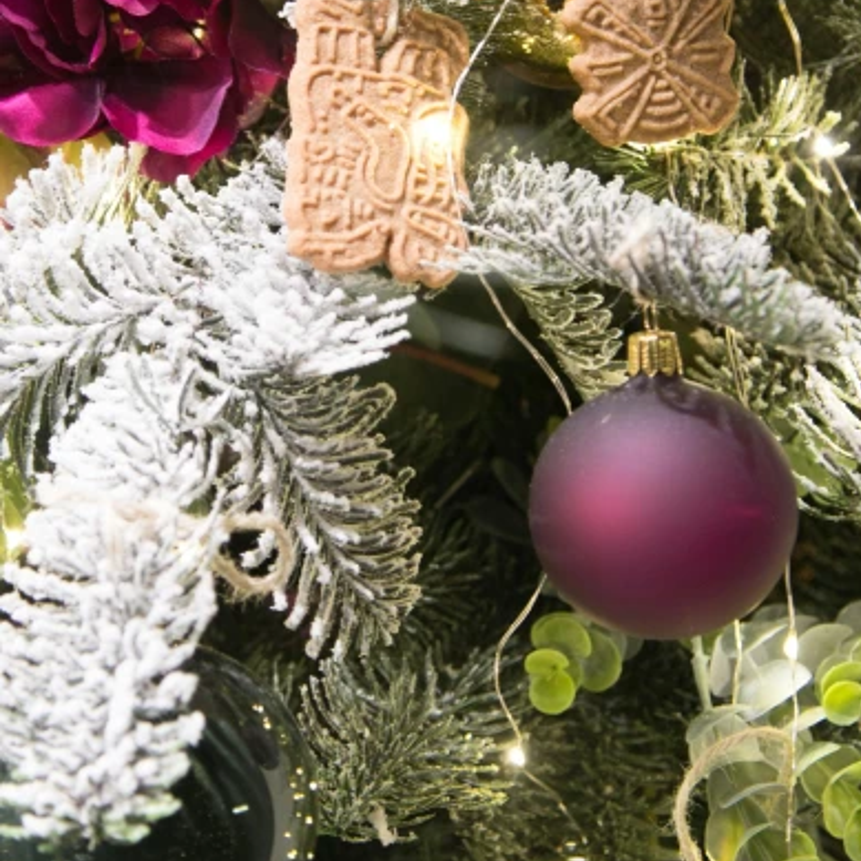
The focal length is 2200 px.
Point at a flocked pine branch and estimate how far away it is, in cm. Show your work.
Location: (638, 253)
Endpoints: (474, 195), (837, 319)
Span in pixels = √((837 - 474)² + (319 - 195)²) = 384 px
Real span ≈ 9.0 cm
Distance = focal length × real span / span in pixels = 2200 × 9.0 / 384 = 51.6 cm
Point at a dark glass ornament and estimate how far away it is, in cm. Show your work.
Location: (662, 510)
Endpoints: (532, 488), (795, 532)
Span in pixels = √((795 - 532)² + (532 - 488)²) = 267 px
Real span ≈ 6.5 cm
Distance = focal length × real span / span in pixels = 2200 × 6.5 / 267 = 53.6 cm
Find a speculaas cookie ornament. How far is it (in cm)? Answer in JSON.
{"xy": [645, 3], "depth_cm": 56.2}
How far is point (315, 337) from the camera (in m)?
0.52
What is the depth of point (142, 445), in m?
0.52
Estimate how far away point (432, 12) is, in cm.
56.4
